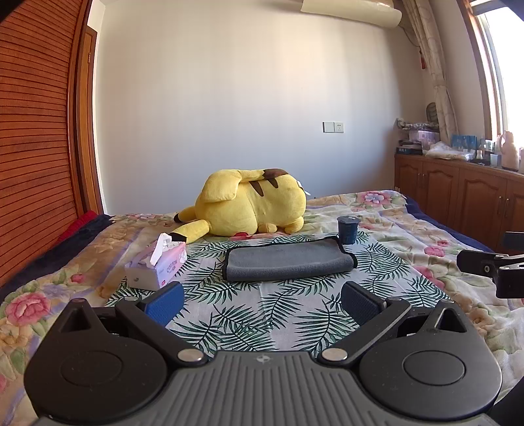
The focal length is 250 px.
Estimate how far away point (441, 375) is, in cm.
4.2
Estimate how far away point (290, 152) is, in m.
1.759
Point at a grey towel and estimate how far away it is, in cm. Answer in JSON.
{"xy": [317, 258], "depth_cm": 55.2}
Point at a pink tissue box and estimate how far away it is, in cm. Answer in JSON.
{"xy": [142, 277], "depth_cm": 45.3}
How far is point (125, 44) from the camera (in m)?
1.316
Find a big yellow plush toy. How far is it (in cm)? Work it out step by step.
Pixel: (235, 202)
Opposite edges: (235, 169), (241, 231)
Size in the image = √((241 − 235)² + (231 − 169)²) = 62 px
Real size ≈ 21.1 cm
Depth = focal length × real size ÷ size in the image = 250 × 21.1 ÷ 62 = 85.1 cm
